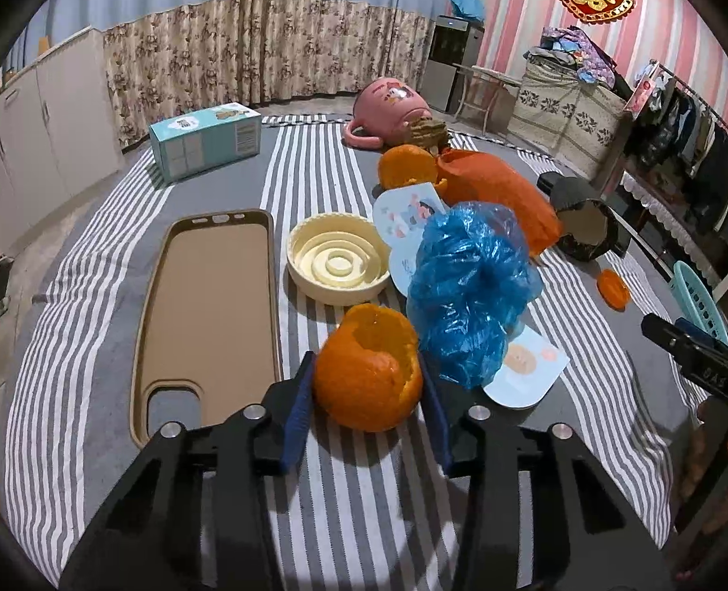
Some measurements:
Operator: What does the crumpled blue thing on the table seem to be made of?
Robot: Thin plastic
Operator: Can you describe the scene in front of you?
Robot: I'm looking at a striped table covered with assorted items in a lived-in room, with my black gripper in the foreground around something orange. The table holds things such as a brown phone case, a crumpled bag, a pink rounded object and a box. Behind it are patterned curtains, cabinets and a rack of hanging clothes.
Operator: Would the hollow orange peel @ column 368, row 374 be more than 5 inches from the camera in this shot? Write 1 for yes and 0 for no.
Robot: 0
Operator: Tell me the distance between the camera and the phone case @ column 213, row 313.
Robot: 5.3 inches
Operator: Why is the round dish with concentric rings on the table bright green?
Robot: It isn't green; it's cream.
